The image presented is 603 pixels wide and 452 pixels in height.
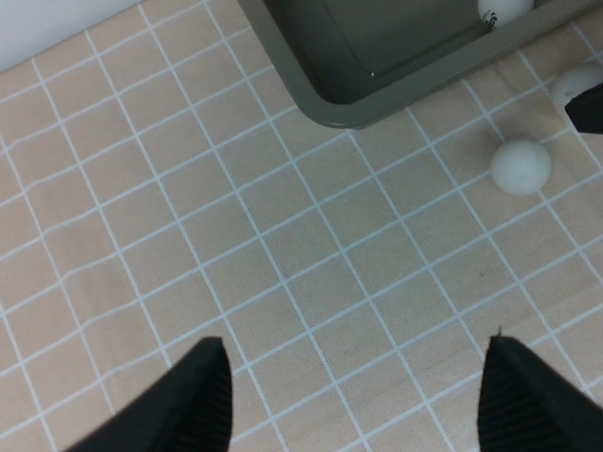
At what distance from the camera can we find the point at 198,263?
44.9 cm

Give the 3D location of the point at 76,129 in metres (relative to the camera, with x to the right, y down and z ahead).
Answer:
(-0.174, -0.075, 0.491)

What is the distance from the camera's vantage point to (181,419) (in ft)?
0.288

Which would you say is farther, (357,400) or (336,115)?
(357,400)

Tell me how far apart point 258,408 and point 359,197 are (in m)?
0.163

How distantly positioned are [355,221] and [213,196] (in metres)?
0.108

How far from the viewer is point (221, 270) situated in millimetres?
445

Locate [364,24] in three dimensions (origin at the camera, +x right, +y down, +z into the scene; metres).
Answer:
(0.050, -0.158, 0.479)

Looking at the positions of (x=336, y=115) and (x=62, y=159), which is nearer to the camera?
(x=336, y=115)

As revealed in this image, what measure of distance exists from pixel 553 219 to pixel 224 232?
0.236 metres

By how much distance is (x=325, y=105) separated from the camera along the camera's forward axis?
370 mm

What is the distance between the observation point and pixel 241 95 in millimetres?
480

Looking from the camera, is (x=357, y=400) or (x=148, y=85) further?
(x=148, y=85)

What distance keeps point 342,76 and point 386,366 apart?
0.724 feet

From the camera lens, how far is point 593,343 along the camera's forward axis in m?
0.396

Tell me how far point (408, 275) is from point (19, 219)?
293 millimetres

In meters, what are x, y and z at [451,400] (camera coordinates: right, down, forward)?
(0.099, 0.116, 0.399)

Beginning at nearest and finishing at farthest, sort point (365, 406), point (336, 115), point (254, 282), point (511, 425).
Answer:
point (511, 425) → point (336, 115) → point (365, 406) → point (254, 282)

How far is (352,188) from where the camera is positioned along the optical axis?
0.448 meters

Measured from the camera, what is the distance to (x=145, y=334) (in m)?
0.440

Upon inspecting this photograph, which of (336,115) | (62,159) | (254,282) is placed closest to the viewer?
(336,115)

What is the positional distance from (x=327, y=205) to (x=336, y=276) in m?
0.053

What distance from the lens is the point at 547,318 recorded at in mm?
404
